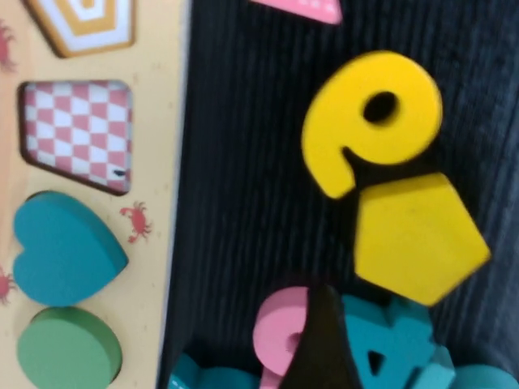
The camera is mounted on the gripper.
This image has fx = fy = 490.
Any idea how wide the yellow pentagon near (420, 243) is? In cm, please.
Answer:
3.2
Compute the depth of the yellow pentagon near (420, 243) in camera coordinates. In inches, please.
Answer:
5.1
